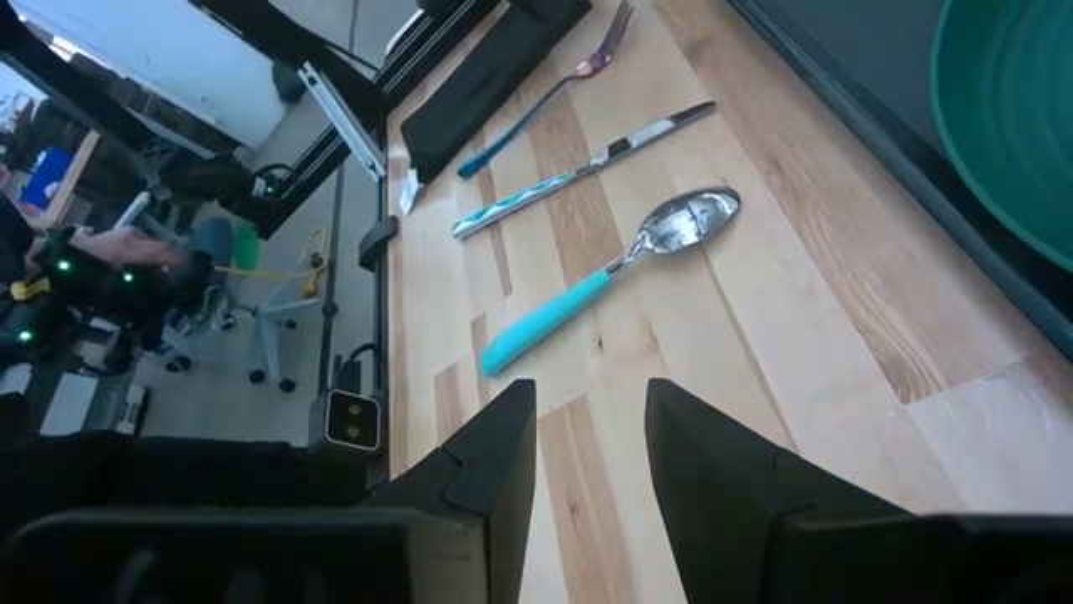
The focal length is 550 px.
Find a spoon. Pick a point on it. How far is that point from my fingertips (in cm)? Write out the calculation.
Where the fingertips would meet: at (591, 398), depth ≈ 10.9 cm
Spoon: at (616, 267), depth ≈ 32.4 cm
Ahead = object depth − fingertip depth = 32.4 − 10.9 = 21.5 cm
Right of the fingertips ≈ 3.5 cm
Down from the fingertips ≈ -4.1 cm
Total distance = √(ahead² + right² + down²) = √(21.5² + 3.5² + (-4.1)²) = 22.2 cm
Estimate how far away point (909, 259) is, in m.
0.228
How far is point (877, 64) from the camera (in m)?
0.268
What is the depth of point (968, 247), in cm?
20.4
